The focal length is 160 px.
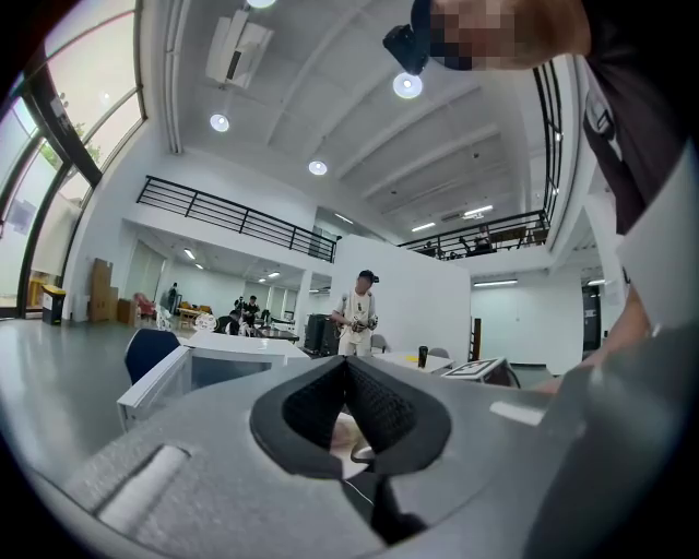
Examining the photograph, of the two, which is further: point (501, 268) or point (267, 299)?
point (267, 299)

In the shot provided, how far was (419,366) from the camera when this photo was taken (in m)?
1.346

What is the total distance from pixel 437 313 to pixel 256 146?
648.1 cm

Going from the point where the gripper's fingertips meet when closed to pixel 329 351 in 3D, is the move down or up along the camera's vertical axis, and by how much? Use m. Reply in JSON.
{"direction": "down", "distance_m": 1.492}

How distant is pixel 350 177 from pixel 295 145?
205.8 cm

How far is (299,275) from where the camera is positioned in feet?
16.875

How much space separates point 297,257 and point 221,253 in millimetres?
2175

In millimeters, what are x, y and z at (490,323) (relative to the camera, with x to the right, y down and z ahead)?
(3643, 1165, 3371)

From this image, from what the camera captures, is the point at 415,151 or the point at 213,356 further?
the point at 415,151

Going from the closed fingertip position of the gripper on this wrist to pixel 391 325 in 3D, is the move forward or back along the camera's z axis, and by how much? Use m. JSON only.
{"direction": "forward", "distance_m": 2.957}

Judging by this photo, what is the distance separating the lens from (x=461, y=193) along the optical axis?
4901mm

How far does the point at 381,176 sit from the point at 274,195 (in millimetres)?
3496

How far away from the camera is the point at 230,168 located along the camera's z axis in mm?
3567

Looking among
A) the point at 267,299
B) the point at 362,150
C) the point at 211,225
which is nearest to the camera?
the point at 211,225

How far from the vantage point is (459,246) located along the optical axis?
3.897 metres

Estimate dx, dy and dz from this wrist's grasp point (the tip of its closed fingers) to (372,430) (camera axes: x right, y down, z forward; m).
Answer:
(0.006, 0.031, -0.039)

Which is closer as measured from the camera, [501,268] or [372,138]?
[501,268]

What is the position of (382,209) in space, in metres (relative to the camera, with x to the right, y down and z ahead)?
(1.431, -2.870, 6.463)

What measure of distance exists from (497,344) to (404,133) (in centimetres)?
593.6

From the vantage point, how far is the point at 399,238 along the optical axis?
720.1 centimetres

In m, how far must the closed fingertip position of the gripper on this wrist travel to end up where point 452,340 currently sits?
2.901

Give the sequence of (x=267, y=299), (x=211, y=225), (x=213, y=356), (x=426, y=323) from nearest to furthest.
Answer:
(x=213, y=356) < (x=426, y=323) < (x=211, y=225) < (x=267, y=299)

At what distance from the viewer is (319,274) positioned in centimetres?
499.1

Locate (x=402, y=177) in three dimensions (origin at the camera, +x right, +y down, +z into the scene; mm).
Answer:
(1776, -3310, 4779)

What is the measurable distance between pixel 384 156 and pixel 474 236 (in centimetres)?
342.1

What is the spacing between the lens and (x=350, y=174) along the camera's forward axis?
505.6 centimetres

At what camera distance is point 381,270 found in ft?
11.685
